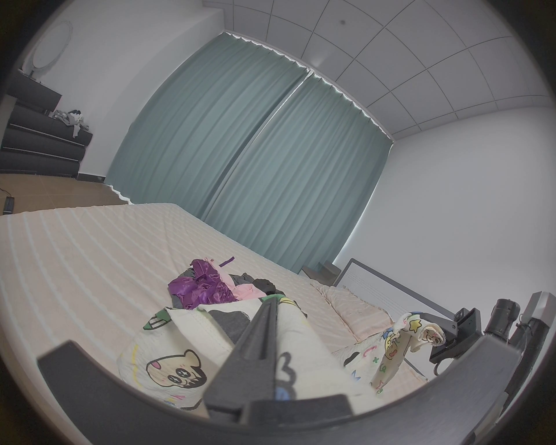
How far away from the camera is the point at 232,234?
5.440 feet

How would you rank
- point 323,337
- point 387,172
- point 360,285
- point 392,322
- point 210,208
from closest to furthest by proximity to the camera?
point 323,337 → point 392,322 → point 360,285 → point 210,208 → point 387,172

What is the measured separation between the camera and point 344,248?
1915 mm

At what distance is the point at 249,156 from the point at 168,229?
1179 mm

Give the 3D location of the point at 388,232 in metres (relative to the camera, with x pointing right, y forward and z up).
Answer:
(1.181, 1.356, -0.109)

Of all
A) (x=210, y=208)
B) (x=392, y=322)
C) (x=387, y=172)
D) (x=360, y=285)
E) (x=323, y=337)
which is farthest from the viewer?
(x=387, y=172)

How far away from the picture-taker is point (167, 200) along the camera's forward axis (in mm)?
1500

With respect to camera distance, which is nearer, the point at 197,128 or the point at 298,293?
the point at 298,293

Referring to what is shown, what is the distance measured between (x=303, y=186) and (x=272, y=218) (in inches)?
20.83

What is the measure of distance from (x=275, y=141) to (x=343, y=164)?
92.1 centimetres

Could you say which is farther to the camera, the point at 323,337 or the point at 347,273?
the point at 347,273

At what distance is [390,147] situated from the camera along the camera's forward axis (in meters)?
1.889

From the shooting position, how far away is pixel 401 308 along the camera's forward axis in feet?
2.756

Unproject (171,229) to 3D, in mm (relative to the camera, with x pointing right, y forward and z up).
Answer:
(-614, 765, -42)

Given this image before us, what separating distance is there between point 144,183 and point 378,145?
324.9cm

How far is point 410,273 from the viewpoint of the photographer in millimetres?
936

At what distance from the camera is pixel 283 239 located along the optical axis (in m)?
1.769

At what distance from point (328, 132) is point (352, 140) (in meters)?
0.379

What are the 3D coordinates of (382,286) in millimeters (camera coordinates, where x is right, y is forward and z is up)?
(937, 1099, -574)

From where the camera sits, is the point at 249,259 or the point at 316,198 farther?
the point at 316,198

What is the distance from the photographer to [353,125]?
173.8 cm

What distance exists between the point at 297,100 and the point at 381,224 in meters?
1.826

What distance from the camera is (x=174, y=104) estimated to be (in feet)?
4.322
